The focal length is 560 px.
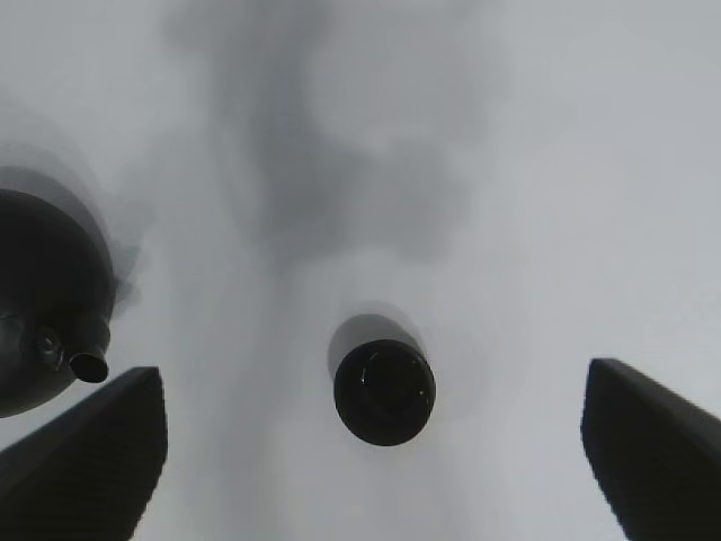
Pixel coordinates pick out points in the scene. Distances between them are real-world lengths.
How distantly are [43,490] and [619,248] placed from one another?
28.3 cm

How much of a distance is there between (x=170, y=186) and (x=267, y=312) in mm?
95

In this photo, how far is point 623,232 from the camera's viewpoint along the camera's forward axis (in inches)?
11.62

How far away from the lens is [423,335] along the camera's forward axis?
12.29 inches

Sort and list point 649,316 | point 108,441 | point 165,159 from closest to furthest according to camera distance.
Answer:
point 108,441 → point 649,316 → point 165,159

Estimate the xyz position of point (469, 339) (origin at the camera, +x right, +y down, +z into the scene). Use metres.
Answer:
(0.059, 0.048, 0.308)

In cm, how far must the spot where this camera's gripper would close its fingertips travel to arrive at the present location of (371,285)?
19.7

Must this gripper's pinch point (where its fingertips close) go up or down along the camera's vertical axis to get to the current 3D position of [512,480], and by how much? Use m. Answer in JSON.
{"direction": "down", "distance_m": 0.091}

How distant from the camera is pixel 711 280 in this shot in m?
0.29

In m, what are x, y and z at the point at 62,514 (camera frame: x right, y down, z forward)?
(-0.044, 0.038, 0.083)

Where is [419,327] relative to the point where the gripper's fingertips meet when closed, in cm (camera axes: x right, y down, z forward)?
(3.2, 1.1, 19.2)

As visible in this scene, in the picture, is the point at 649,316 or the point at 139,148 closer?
the point at 649,316

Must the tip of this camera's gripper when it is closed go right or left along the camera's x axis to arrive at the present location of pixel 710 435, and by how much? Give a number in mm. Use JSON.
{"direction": "right", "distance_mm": 52}

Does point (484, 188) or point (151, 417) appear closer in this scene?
point (151, 417)

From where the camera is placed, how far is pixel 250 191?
1.075ft

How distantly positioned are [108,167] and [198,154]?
0.06 metres

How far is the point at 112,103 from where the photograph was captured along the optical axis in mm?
345

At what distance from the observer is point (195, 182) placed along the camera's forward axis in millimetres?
333

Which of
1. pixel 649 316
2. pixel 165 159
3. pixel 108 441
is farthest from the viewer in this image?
pixel 165 159

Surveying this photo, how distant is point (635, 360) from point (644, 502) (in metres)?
0.21

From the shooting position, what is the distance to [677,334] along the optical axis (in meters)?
0.29

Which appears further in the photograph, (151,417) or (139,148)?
(139,148)

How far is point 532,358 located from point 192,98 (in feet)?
0.80

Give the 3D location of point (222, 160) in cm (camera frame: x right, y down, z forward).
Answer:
(-8.1, -5.3, 33.1)

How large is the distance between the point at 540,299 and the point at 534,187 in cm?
6.0

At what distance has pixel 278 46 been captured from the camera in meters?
0.33

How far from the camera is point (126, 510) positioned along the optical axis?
0.339 ft
